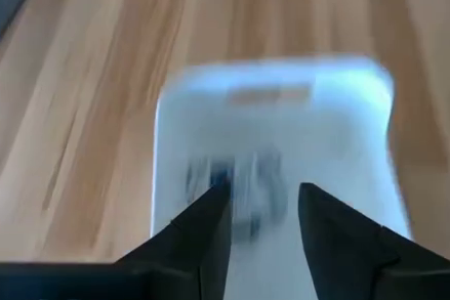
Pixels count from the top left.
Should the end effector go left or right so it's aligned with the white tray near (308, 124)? To reach the white tray near (308, 124), the hand has to go right.
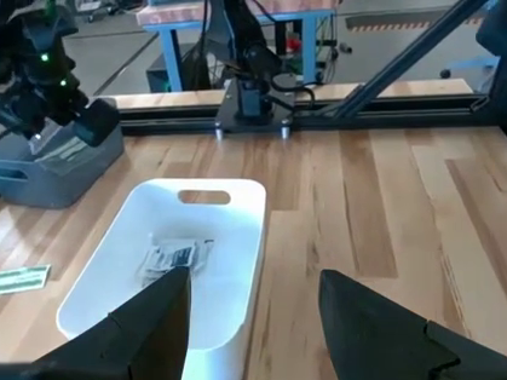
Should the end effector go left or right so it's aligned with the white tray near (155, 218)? To reach the white tray near (155, 218), the hand has to go left.
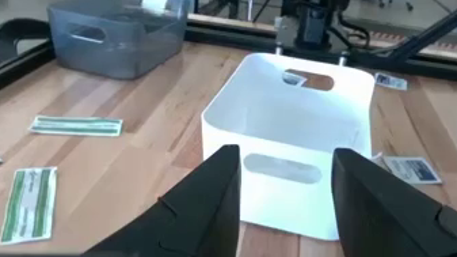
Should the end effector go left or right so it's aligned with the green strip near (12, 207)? To reach the green strip near (12, 207), the hand has to go left.
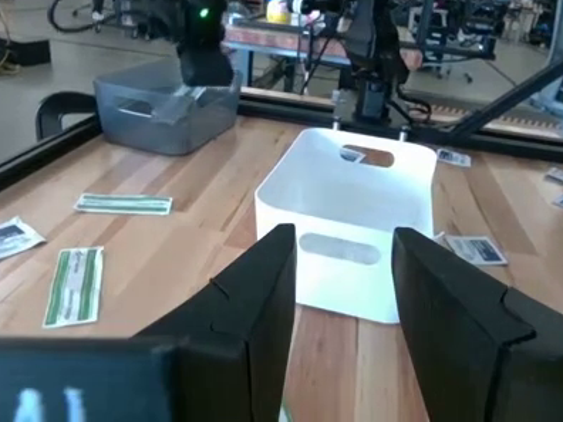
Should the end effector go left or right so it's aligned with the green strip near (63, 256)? To reach the green strip near (63, 256), the hand has to go left.
